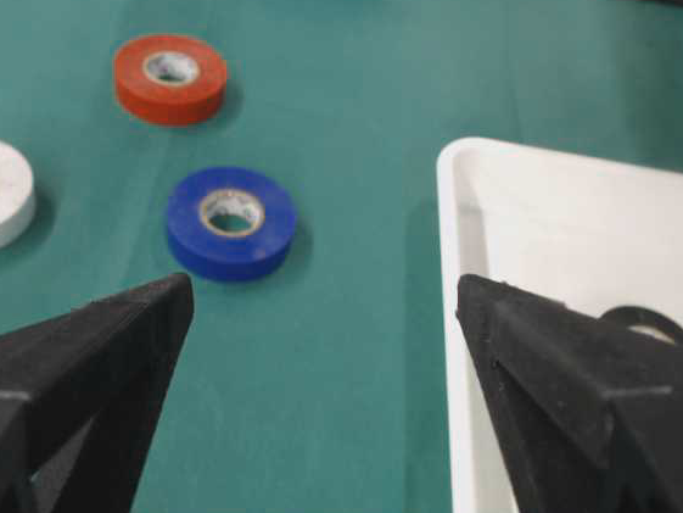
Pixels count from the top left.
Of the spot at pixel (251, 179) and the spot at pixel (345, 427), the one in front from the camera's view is the spot at pixel (345, 427).
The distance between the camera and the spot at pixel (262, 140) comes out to 52 centimetres.
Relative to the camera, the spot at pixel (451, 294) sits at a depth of 41 centimetres.
